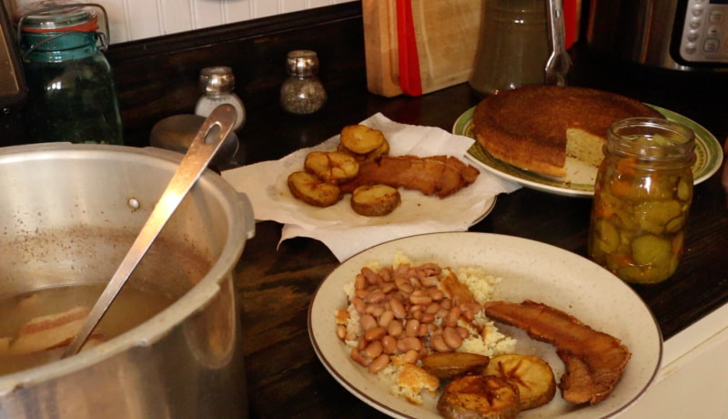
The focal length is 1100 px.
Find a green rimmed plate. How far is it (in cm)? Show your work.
Location: (587, 187)
Opposite edges: (474, 161), (722, 156)
Size in the image = sqrt((722 - 474)^2 + (161 - 156)^2) = 248 px
Real size: about 24.1 cm
Distance = focal length * real size / size in the image = 1100 * 24.1 / 248 = 106.9 cm
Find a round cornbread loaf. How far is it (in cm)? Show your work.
Location: (551, 124)
Opposite edges: (474, 133), (660, 115)
Size in the image = sqrt((660 - 474)^2 + (133 - 115)^2) = 187 px
Real size: about 18.9 cm
Distance = focal length * real size / size in the image = 1100 * 18.9 / 187 = 111.2 cm
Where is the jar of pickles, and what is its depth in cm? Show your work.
Location: (642, 199)
Opposite edges: (630, 281), (655, 119)
Size in the image = sqrt((655 - 630)^2 + (281 - 119)^2) = 164 px
Real size: about 13.6 cm
Distance = focal length * real size / size in the image = 1100 * 13.6 / 164 = 91.2 cm
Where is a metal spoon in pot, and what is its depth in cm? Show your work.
Location: (162, 212)
Opposite edges: (65, 356), (229, 105)
Size in the image = sqrt((229 - 65)^2 + (356 - 105)^2) = 300 px
Real size: about 19.6 cm
Distance = focal length * real size / size in the image = 1100 * 19.6 / 300 = 71.9 cm
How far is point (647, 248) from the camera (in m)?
0.91
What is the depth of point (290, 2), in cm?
120.8
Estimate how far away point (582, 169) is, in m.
1.10
